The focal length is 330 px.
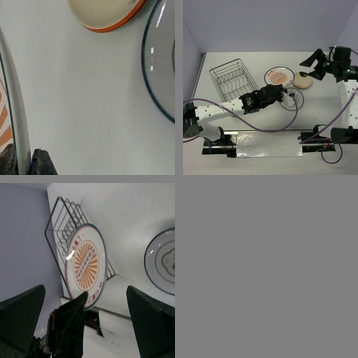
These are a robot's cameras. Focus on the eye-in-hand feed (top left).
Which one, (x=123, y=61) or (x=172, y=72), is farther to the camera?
(x=123, y=61)

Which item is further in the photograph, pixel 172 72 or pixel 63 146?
pixel 63 146

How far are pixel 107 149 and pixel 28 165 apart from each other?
1.069ft

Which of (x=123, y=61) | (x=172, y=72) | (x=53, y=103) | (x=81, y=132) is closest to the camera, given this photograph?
(x=172, y=72)

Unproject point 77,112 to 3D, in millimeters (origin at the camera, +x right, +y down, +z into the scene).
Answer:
(-17, 37, 482)

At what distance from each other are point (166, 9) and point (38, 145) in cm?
29.4

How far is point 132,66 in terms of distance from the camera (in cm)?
41.8

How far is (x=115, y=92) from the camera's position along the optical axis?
43.4 cm

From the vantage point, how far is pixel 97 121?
0.451m

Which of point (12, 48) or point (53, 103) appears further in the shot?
point (12, 48)

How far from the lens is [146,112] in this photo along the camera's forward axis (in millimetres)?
397

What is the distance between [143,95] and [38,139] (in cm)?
22.0

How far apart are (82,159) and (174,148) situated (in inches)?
5.82

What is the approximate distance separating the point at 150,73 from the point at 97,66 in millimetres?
88

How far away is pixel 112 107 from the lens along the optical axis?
0.436 meters

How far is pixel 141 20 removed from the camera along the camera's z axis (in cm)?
41.5

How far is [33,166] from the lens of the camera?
0.367 feet

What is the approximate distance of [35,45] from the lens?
0.572m

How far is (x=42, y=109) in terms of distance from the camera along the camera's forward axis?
543mm

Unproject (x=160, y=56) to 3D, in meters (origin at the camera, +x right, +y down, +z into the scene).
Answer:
(0.082, -0.036, 0.391)

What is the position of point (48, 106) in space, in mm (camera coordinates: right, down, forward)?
(-66, 30, 534)

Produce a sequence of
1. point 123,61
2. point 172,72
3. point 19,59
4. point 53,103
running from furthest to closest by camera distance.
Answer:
point 19,59
point 53,103
point 123,61
point 172,72

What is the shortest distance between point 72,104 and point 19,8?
0.798ft
